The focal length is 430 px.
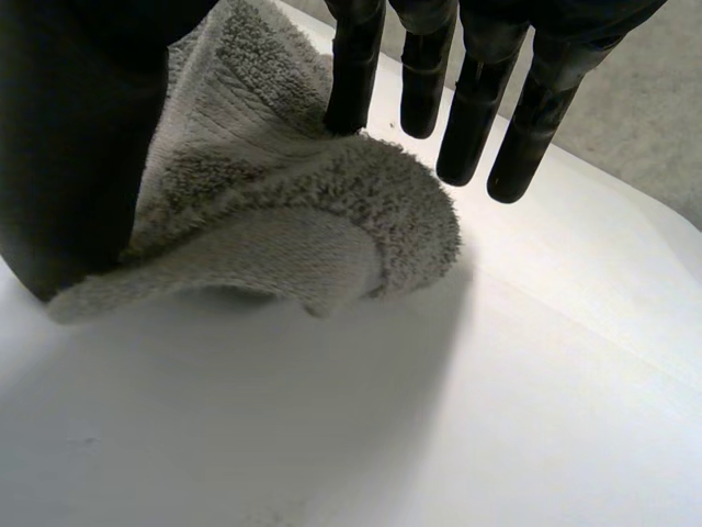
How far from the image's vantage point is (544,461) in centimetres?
11.2

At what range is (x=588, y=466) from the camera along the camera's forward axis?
117mm

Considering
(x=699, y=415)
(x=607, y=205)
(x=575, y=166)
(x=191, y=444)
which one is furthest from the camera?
(x=575, y=166)

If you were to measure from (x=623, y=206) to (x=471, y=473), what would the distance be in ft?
1.430

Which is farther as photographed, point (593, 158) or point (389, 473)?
point (593, 158)

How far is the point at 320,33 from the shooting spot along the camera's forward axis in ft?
1.945

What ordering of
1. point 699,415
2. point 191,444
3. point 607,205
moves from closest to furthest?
1. point 191,444
2. point 699,415
3. point 607,205

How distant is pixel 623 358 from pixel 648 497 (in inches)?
2.69

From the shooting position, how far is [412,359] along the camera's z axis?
12.1 centimetres

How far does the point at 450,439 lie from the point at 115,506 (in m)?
0.072

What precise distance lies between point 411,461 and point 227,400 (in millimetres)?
43

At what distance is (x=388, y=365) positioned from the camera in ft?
0.377

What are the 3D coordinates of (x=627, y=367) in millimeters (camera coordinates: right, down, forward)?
(111, 42, 169)

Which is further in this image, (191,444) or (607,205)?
(607,205)

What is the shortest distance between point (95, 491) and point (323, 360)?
5.3 centimetres

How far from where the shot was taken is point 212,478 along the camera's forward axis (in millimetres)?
77

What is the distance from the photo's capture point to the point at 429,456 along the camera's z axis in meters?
0.099

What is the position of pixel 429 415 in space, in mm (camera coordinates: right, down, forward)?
(21, 39, 108)

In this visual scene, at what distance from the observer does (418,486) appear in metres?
0.092

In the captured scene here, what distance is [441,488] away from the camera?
0.308 ft

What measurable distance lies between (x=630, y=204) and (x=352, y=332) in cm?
47.4

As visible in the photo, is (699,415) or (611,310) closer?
(699,415)

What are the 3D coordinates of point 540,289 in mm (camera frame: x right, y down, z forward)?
(86, 13, 191)
